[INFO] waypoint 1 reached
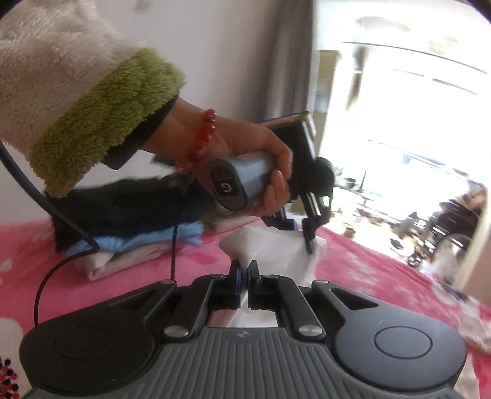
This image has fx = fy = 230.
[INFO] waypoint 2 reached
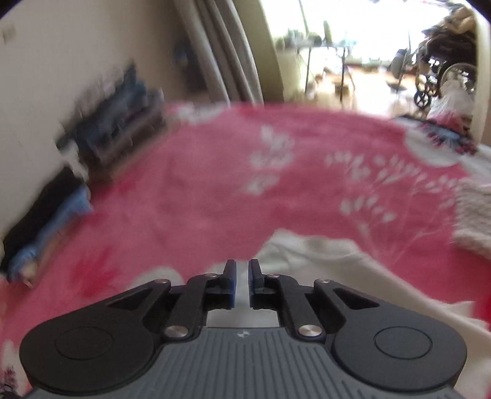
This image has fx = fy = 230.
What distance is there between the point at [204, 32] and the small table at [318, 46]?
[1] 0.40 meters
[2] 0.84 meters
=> [2]
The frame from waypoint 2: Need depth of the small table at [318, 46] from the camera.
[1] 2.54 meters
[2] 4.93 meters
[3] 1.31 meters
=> [3]
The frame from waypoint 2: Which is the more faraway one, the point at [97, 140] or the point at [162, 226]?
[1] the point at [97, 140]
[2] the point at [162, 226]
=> [1]
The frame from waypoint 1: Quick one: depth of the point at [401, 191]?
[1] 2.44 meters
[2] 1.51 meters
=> [1]
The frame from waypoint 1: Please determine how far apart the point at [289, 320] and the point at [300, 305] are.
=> 0.01 meters
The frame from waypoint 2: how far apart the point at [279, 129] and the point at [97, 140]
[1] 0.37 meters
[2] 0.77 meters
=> [1]
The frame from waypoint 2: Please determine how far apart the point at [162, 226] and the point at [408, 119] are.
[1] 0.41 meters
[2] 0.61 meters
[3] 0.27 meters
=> [1]
